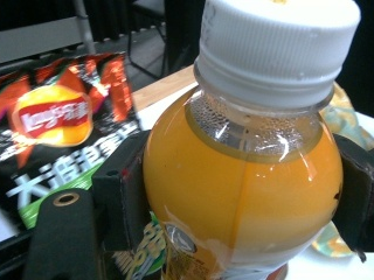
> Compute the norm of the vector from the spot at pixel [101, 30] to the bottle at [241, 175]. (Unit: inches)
Approximately 96.3 inches.
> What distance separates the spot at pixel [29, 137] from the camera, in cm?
Approximately 19.6 centimeters.
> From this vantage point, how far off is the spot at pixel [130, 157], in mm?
Approximately 82 millimeters.
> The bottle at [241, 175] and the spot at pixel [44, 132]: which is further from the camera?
The spot at pixel [44, 132].
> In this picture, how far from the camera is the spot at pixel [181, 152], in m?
Approximately 0.071 meters.
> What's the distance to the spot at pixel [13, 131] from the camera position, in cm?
Approximately 19.3 centimeters.
